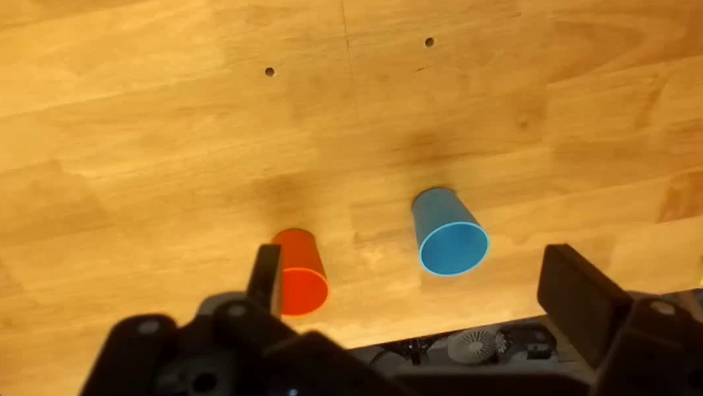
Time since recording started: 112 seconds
Question: Between pixel <589, 298> and the table at pixel <104, 199>, what's closest to the camera?
Answer: pixel <589, 298>

Question: Estimate how far from the lens pixel <55, 362> is.
Answer: 691 mm

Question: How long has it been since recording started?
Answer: 112 seconds

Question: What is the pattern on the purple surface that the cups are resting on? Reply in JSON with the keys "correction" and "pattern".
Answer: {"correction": "The surface is not purple; it is a light yellowish-brown wood colour.", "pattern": "wood grain"}

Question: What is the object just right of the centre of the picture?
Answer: It is a blue cup.

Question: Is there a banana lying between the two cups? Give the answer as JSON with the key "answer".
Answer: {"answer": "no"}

